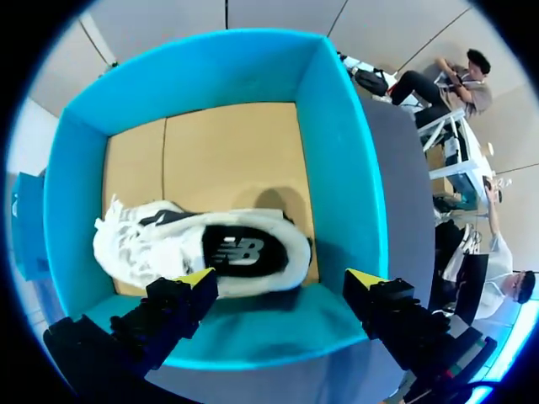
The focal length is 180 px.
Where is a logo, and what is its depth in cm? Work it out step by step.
Location: (242, 252)
Opposite edges: (237, 265), (239, 239)
Size in the image = √((239 - 237)² + (265 - 239)²) = 26 px
True size ≈ 2.5 cm
Depth = focal length × true size / size in the image = 180 × 2.5 / 26 = 17.3 cm
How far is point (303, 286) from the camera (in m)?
0.229
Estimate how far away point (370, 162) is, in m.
0.115
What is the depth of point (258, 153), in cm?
23.7
